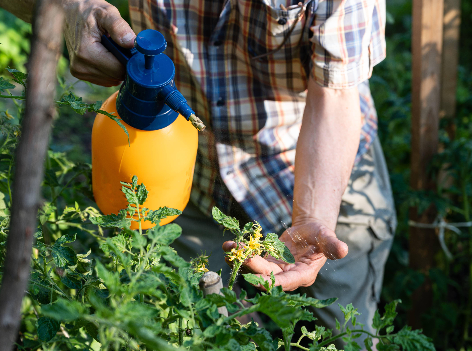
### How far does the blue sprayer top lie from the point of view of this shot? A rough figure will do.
approximately 31 inches

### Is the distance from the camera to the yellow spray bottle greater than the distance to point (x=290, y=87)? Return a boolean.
false

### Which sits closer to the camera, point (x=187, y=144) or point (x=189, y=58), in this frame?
point (x=187, y=144)

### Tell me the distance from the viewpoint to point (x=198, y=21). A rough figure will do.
approximately 45 inches

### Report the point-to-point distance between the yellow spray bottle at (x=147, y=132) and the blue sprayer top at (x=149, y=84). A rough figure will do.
approximately 3 inches

